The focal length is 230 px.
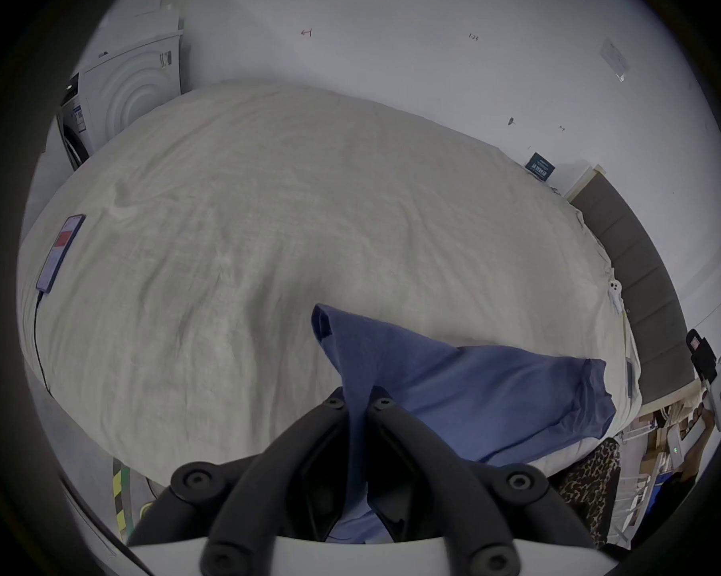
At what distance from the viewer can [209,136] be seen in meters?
0.344

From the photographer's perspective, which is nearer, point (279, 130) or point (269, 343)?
point (269, 343)

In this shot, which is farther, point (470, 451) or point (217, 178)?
point (217, 178)

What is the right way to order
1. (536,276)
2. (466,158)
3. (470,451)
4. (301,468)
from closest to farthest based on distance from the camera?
(301,468) < (470,451) < (536,276) < (466,158)

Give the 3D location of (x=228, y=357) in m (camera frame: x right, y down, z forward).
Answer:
(-0.128, 0.067, 0.189)

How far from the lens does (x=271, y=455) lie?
5.4 cm

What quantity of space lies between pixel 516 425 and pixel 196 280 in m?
0.432

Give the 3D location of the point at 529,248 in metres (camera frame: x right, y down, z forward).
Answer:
(0.397, -0.095, 0.430)

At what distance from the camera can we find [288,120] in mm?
436

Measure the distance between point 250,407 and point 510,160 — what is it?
1.262 m

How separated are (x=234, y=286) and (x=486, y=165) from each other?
826 millimetres

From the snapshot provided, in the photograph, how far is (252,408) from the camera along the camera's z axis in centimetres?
17.4

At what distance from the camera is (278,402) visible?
18.4cm

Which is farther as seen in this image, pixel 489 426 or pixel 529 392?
pixel 529 392

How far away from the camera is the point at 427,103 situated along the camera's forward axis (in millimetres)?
753

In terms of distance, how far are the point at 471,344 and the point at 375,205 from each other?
0.246 m

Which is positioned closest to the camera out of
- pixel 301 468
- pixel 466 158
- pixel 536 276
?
pixel 301 468

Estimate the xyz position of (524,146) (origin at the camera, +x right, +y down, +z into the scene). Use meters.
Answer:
(0.833, -0.724, 0.801)

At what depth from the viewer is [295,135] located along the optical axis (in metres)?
0.399

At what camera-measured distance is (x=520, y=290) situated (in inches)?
13.76

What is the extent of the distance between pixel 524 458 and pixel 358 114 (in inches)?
34.31

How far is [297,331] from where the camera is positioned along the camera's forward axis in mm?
221

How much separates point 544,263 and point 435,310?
386mm
